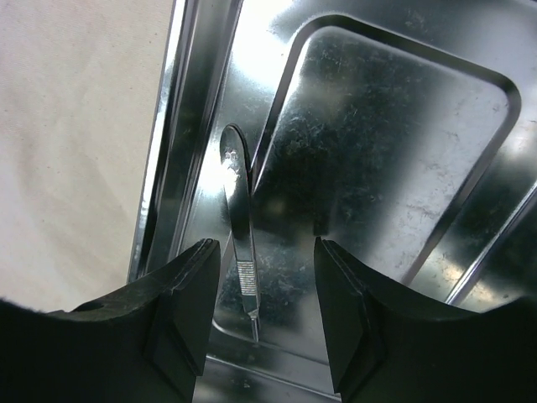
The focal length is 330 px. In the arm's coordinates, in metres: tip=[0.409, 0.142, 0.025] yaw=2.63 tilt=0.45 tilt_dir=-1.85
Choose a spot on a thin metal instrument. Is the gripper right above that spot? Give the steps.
Thin metal instrument: at (237, 180)
Where the gripper would land: (264, 225)
Error right in the picture ≈ -0.012 m
Error up in the picture ≈ 0.024 m
Picture right, in the arm's axes = (cos(yaw), sin(yaw)) = (cos(2.63), sin(2.63)) = (-0.872, 0.490)
Picture up, in the arm's axes = (-sin(yaw), cos(yaw)) = (-0.490, -0.872)
Move = error right × picture right + error up × picture up = -0.012 × (-0.872, 0.490) + 0.024 × (-0.490, -0.872) = (-0.001, -0.027) m
New position = tip + move = (0.409, 0.142) + (-0.001, -0.027) = (0.408, 0.115) m
Length of the move = √((-0.001)² + (-0.027)²) = 0.027 m
Lined up (within 0.02 m)? 0.027 ≥ 0.02, so no
